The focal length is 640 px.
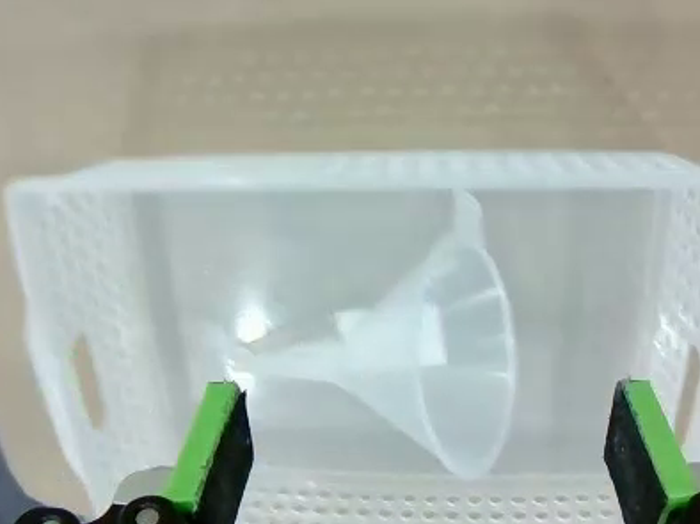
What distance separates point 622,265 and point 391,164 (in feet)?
0.437

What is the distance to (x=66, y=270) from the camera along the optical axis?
27.6cm

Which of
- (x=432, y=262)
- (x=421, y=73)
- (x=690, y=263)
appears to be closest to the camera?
(x=690, y=263)

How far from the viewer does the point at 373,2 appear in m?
0.263

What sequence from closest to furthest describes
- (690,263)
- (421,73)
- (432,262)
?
(690,263) < (421,73) < (432,262)

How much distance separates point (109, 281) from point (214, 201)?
0.068 metres

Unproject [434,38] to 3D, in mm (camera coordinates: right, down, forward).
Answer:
(36, -97, 265)

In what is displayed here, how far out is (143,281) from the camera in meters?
0.337

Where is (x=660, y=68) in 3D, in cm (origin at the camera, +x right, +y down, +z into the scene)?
(13.6, -8.5, 25.1)

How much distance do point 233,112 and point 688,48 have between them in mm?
211

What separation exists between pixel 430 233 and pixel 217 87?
0.400ft

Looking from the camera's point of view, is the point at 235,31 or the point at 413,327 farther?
the point at 413,327

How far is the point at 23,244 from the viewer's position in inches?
9.84

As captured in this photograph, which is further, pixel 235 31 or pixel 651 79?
pixel 235 31

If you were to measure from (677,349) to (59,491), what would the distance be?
0.416 m

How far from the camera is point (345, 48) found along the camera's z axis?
273 mm

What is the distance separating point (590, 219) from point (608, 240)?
0.047 ft

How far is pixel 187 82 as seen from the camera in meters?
0.291

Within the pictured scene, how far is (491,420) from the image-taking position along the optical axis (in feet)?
1.102

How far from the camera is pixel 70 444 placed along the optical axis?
28.6 centimetres

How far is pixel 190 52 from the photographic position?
0.934 feet

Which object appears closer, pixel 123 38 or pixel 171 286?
pixel 123 38

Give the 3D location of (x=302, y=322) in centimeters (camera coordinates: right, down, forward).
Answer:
(-2.4, 3.1, 33.0)
